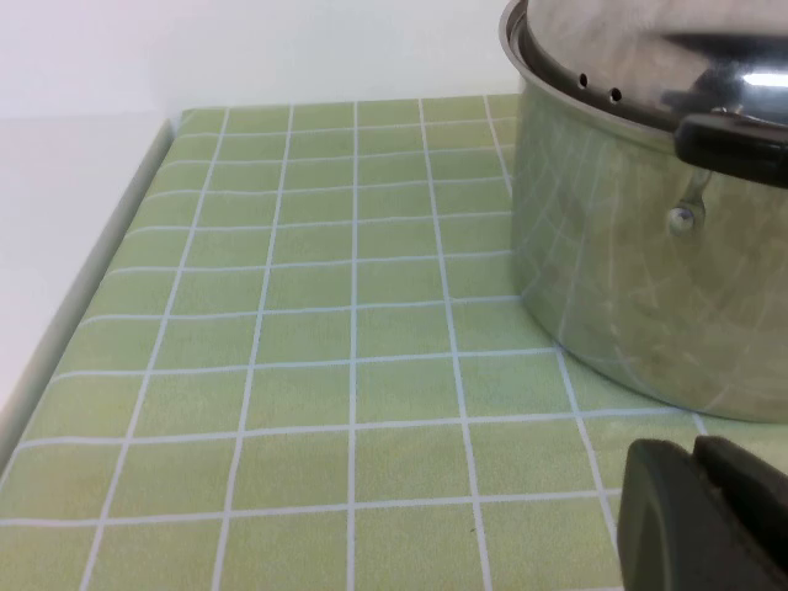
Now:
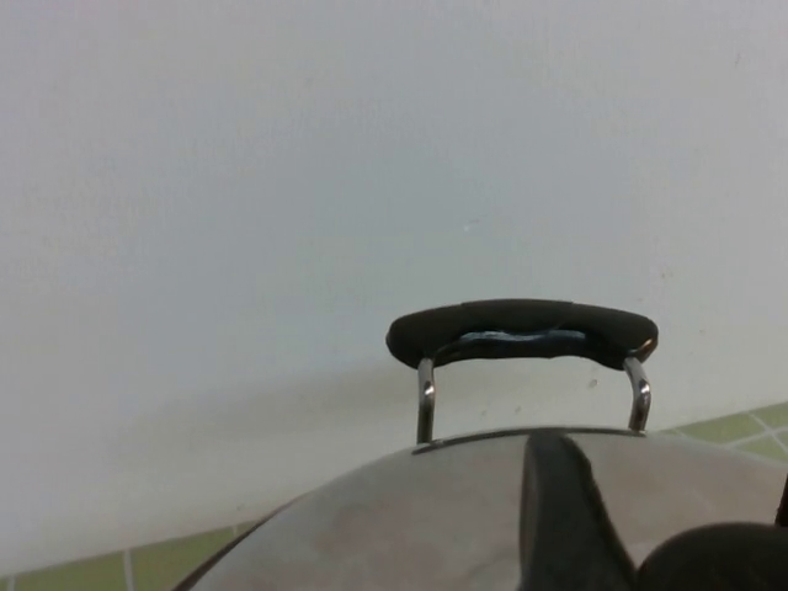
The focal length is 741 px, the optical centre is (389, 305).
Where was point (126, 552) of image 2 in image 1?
[464, 100]
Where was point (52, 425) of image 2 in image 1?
out of view
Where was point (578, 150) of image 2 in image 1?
out of view
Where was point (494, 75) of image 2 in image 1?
out of view
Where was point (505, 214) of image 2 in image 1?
out of view
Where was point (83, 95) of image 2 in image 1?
out of view
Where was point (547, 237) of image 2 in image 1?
out of view
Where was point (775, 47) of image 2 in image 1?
out of view
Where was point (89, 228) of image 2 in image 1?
out of view
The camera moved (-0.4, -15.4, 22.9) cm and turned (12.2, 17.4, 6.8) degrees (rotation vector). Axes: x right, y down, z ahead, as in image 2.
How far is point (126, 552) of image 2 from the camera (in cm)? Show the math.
In image 1: (464, 100)
Lens distortion: small
With the camera's turn undone = (464, 100) rotated by (-12.2, -17.4, -6.8) degrees = (222, 267)
Shift in y = 267 - 552 = -285 px
Pixels from centre = 267 - 305 = -38 px
Depth = (focal length × move down - pixels from centre × move ahead) / shift = (741 × (-15.4) - (-38) × 22.9) / (-285) = (-11411.4 - (-870.2)) / (-285) = -10541.2 / (-285) = 37.0 cm
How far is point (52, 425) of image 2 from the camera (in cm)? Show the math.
In image 1: out of view, so can't triangulate
Depth by eye ≈ 31.5 cm
